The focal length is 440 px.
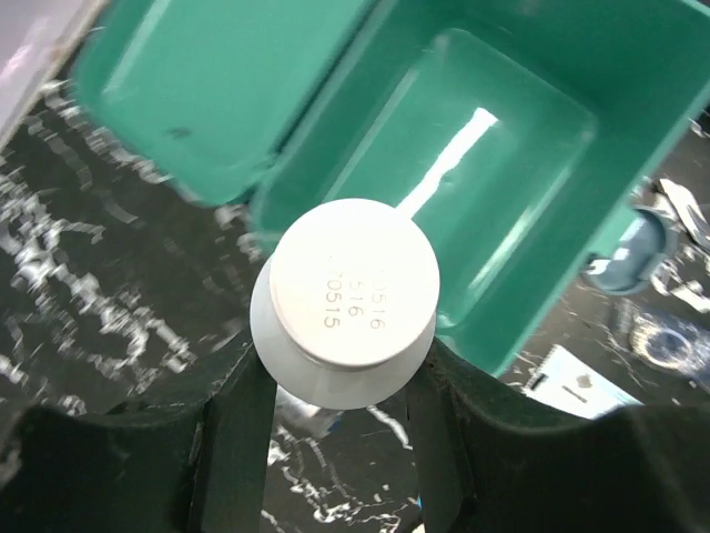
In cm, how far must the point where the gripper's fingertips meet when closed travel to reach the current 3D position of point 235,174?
16.1

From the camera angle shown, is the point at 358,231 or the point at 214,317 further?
the point at 214,317

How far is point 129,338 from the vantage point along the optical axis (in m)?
0.376

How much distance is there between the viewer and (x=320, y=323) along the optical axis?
84 millimetres

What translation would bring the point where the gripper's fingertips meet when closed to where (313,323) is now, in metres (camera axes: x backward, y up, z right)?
(0.065, 0.008, -0.005)

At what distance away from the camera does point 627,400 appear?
0.328 metres

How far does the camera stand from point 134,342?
1.232 ft

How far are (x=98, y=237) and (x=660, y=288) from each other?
0.458m

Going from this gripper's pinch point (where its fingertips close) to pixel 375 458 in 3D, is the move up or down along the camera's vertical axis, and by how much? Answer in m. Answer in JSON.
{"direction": "down", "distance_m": 0.135}

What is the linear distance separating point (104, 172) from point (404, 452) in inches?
13.61

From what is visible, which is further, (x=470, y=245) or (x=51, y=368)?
(x=51, y=368)

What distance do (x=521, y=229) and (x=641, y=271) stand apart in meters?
0.095

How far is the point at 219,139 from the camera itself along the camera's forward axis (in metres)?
0.281

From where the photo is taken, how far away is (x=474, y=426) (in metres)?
0.065

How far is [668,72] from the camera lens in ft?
0.780

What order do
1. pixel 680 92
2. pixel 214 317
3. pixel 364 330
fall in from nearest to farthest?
pixel 364 330, pixel 680 92, pixel 214 317

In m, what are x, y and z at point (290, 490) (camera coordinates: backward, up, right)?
(-0.365, -0.186, -0.048)

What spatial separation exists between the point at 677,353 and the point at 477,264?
0.533ft

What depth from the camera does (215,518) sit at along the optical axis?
0.077 metres

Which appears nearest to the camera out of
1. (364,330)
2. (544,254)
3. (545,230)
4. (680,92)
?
(364,330)

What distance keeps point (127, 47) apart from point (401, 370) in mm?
289

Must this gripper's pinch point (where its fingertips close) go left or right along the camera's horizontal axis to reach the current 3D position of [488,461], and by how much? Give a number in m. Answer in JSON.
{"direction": "right", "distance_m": 0.021}

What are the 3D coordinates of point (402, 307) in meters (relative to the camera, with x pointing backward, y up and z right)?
(-0.086, -0.007, 0.011)

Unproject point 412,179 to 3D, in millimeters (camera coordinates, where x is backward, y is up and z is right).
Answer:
(-342, 71, 51)

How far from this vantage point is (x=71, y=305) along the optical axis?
381mm

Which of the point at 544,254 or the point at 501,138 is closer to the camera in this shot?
the point at 544,254
